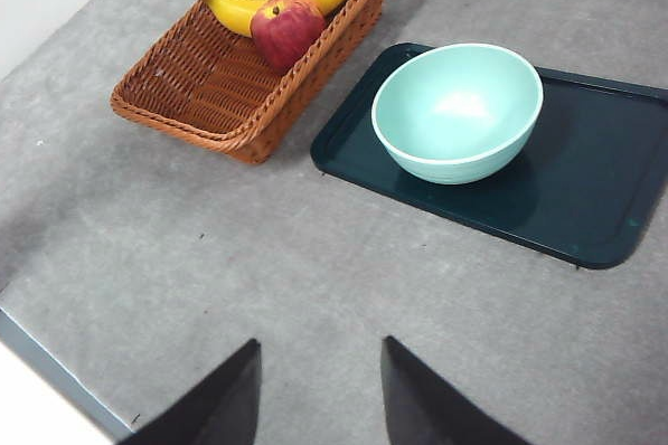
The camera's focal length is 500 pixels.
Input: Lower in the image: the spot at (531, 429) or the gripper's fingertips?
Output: the spot at (531, 429)
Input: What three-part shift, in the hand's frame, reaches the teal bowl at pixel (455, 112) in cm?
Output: right 11.4, up 1.4, forward 32.5
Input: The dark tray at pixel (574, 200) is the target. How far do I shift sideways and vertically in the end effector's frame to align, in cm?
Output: right 18.1, down 3.6
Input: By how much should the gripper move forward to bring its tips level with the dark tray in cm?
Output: 23.9
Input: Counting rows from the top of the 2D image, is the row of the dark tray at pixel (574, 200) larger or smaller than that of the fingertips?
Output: smaller
